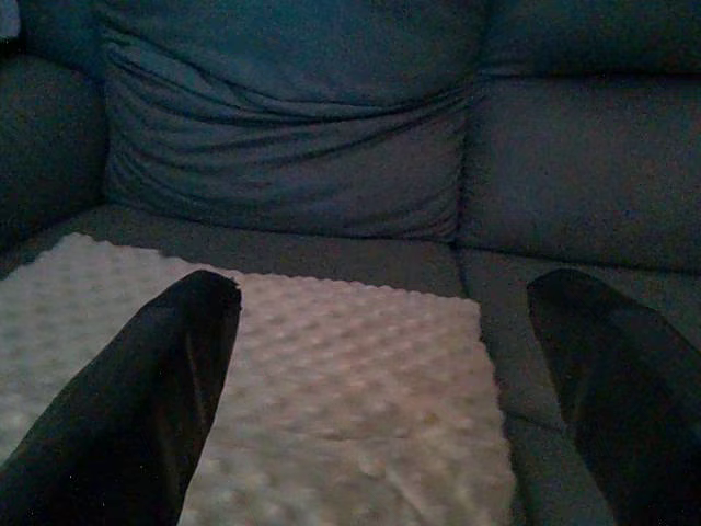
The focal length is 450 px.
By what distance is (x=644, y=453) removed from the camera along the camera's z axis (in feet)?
0.212

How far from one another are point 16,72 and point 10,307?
38.1cm

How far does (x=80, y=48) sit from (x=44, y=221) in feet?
0.808

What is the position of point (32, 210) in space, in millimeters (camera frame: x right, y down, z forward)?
(-370, -55, 509)

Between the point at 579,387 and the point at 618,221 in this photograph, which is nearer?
the point at 579,387

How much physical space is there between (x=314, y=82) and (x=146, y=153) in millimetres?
230

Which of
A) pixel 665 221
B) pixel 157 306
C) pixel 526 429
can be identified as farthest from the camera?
pixel 665 221

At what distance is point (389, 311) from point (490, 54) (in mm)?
389

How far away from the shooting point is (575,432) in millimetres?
81

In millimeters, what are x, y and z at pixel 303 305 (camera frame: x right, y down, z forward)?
(-38, 37, 351)

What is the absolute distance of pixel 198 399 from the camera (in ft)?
0.256

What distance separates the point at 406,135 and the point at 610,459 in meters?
0.516

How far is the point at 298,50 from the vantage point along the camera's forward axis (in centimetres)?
50.3

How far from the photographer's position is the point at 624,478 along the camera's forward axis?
69 millimetres

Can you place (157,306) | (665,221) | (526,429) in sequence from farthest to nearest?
(665,221) → (526,429) → (157,306)

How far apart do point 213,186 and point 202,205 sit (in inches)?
1.11

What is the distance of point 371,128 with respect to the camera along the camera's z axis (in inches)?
21.34

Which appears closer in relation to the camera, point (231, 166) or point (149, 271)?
point (149, 271)

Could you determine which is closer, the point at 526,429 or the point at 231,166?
the point at 526,429

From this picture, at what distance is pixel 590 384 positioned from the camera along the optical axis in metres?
0.077

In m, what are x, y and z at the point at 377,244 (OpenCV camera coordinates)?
(0.032, -0.017, 0.554)

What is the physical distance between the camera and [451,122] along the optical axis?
56.2cm

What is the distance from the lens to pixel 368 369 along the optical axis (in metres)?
0.291
